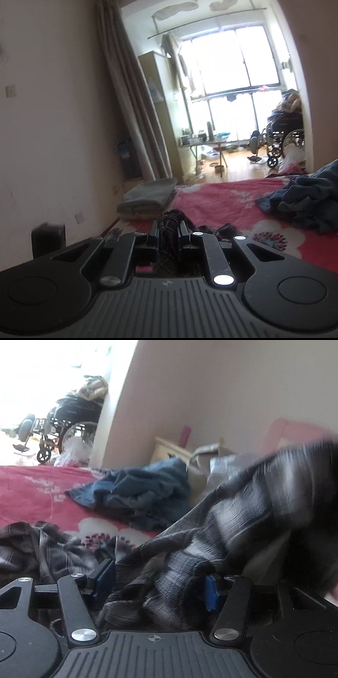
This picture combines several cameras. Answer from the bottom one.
* **farther from lens, the crumpled blue garment at <141, 492> or the point at <156, 414>:** the point at <156, 414>
* **range to the point at <74, 429>:** 1.91 m
* **the point at <170, 372> depth value:** 1.67 m
